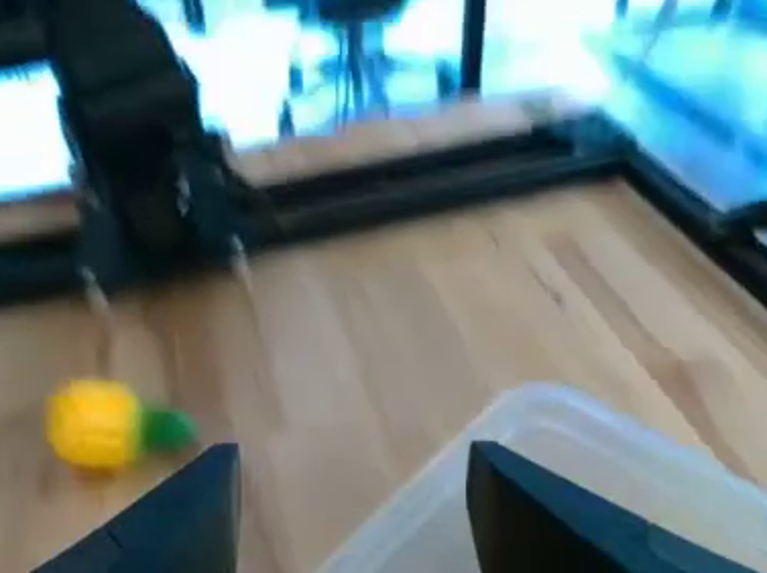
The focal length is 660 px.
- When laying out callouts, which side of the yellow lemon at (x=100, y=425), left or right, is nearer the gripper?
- right
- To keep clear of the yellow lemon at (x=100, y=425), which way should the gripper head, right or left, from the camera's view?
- right
